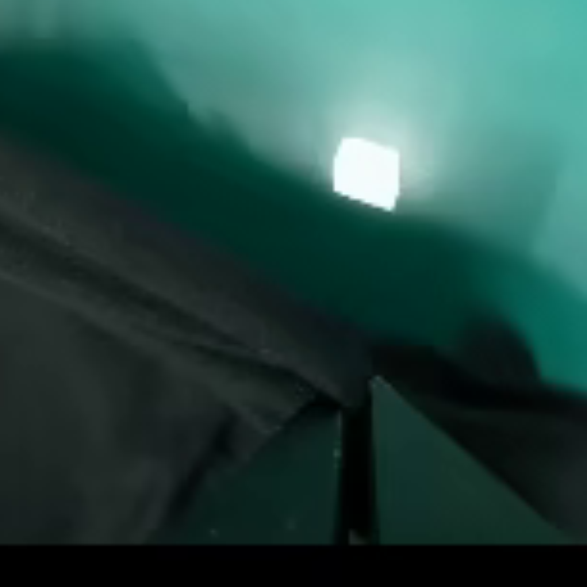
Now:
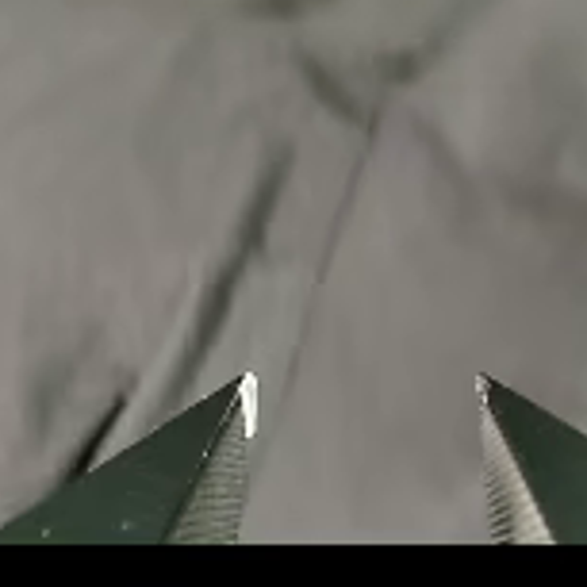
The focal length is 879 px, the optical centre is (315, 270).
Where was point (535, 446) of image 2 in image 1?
on the gripper
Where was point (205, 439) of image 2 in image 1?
on the gripper
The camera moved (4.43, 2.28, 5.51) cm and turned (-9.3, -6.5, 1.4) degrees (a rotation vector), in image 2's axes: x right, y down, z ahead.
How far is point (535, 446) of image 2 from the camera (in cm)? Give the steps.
Same point in image 1: it moves with the camera, so can't triangulate
Estimated depth: about 12.9 cm
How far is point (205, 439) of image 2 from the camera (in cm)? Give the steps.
Same point in image 1: it moves with the camera, so can't triangulate
Estimated depth: about 13.5 cm
